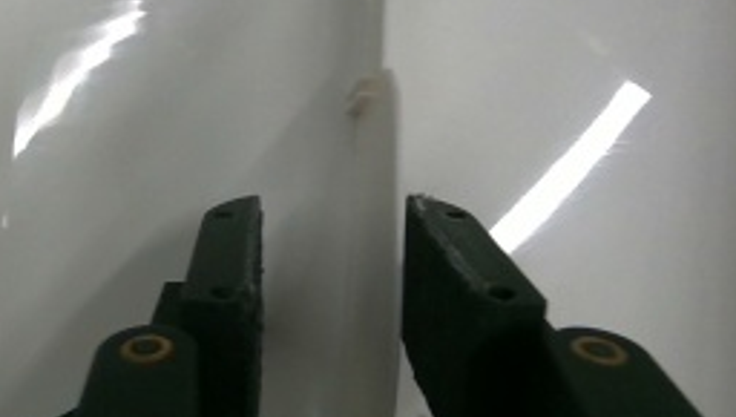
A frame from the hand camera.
What's the depth to the spot at pixel (x=171, y=179), in inches? Format: JSON
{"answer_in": 4.7}

I'm wondering how far the spot at pixel (x=556, y=257) is from the spot at pixel (x=10, y=30). Use inches. Format: JSON
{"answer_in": 4.7}

How far back from the lens is the spot at pixel (x=556, y=257), in inches? Format: JSON
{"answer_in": 5.2}

